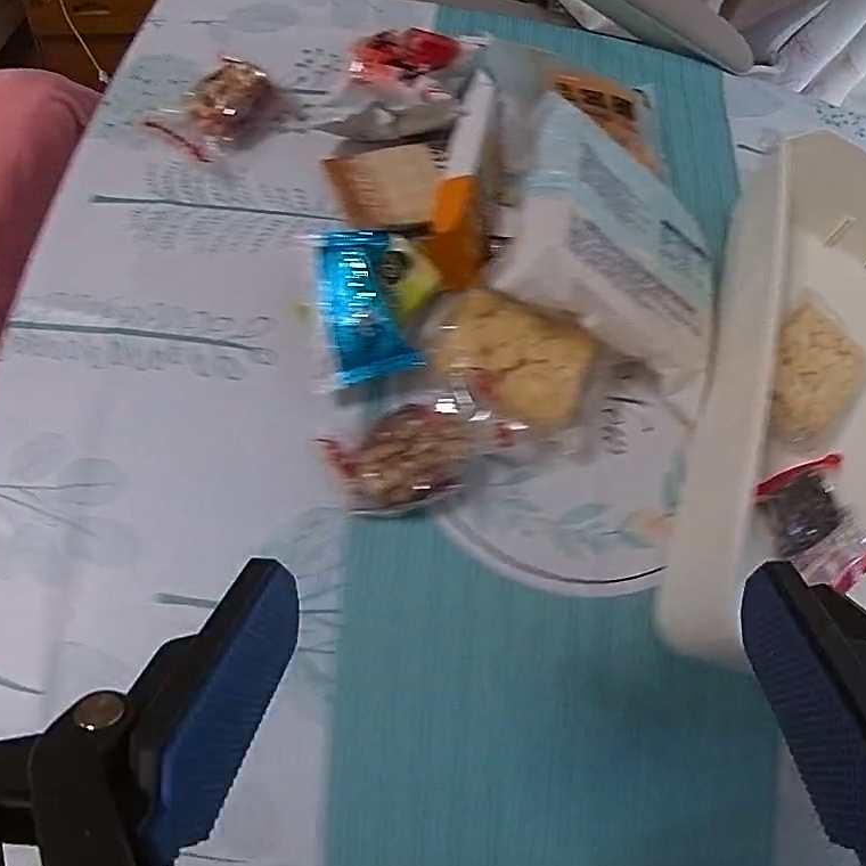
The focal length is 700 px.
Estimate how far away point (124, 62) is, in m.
0.40
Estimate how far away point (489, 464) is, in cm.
35.0
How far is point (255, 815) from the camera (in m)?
0.26
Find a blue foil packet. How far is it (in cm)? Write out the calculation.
Position in the image: (360, 328)
Opposite edges: (341, 230), (378, 378)
Size in pixels = √((378 − 341)² + (378 − 230)²) = 153 px
Physical size ≈ 7.6 cm
Distance from the camera = focal length × physical size / size in pixels = 700 × 7.6 / 153 = 34.8 cm
